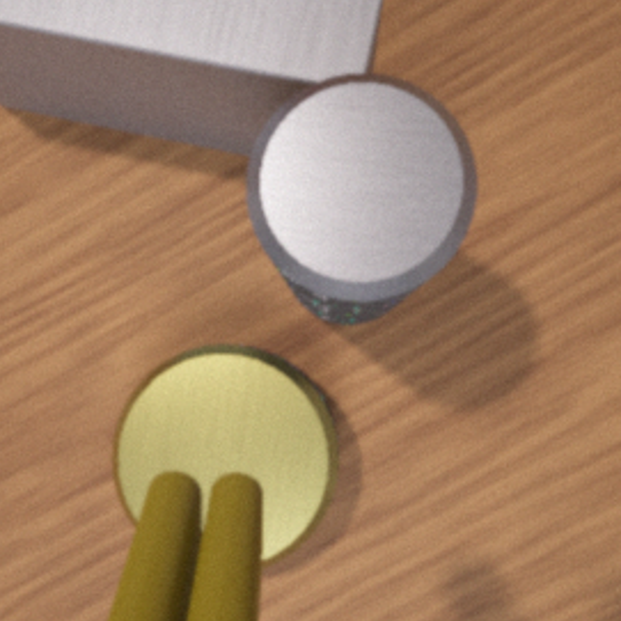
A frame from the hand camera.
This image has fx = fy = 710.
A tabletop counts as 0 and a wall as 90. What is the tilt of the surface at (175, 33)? 0 deg
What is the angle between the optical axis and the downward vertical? 4 deg
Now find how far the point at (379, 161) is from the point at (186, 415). 135 millimeters
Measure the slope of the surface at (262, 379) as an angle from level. 1 deg
